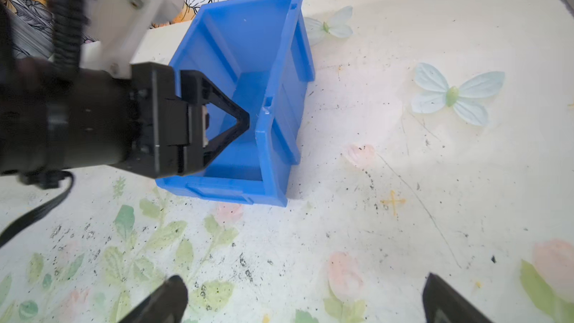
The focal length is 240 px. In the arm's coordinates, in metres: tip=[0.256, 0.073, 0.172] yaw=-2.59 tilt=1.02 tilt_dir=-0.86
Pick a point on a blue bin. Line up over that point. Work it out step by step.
Blue bin: at (246, 44)
Going straight down, the gripper lands at: (343, 294)
Error right in the image ≈ -0.114 m
Error up in the image ≈ 0.318 m
Image right, in the arm's axes = (cos(yaw), sin(yaw)) = (cos(-2.59), sin(-2.59)) = (-0.852, -0.524)
Image up, in the arm's axes = (-sin(yaw), cos(yaw)) = (0.524, -0.852)
Move = error right * image right + error up * image up = -0.114 * (-0.852, -0.524) + 0.318 * (0.524, -0.852) = (0.264, -0.211) m
Goal = tip + move = (0.256, 0.073) + (0.264, -0.211) = (0.520, -0.138) m
Distance to move = sqrt(0.264^2 + (-0.211)^2) = 0.338 m
Lined up to begin with (within 0.02 m)? 0.338 >= 0.02, so no
